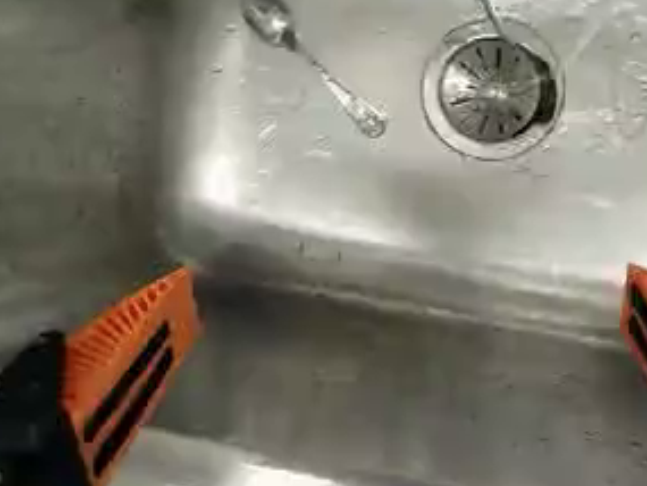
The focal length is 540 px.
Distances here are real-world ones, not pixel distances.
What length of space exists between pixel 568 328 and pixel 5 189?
1.215 ft

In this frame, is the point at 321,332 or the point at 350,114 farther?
the point at 350,114

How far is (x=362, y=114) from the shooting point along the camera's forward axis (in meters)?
0.431

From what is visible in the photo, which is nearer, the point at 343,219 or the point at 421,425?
the point at 421,425

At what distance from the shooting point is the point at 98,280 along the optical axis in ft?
1.243

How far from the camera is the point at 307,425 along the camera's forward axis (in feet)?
0.907

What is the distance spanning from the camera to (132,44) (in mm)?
382

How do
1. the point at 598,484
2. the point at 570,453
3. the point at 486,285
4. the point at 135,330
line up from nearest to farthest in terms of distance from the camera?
the point at 135,330 → the point at 598,484 → the point at 570,453 → the point at 486,285

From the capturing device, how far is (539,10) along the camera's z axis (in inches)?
15.08

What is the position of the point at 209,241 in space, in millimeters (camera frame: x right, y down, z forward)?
(-88, -3, 453)

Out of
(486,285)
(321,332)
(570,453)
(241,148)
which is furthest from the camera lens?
(241,148)

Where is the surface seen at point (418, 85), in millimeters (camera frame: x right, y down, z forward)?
(76, -127, 418)

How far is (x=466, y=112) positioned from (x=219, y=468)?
296 mm

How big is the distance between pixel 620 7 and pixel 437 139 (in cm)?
17.5

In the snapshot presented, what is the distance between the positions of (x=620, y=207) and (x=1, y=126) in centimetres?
40.6

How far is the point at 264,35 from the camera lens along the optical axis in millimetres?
431

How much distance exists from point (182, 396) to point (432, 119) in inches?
10.38

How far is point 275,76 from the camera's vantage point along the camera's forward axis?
17.25 inches

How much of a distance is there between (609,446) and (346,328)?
176 millimetres

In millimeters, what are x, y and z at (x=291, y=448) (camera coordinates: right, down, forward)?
(-12, 89, 261)

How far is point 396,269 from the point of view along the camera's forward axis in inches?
17.02

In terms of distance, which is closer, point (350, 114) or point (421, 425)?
point (421, 425)

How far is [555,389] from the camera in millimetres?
319
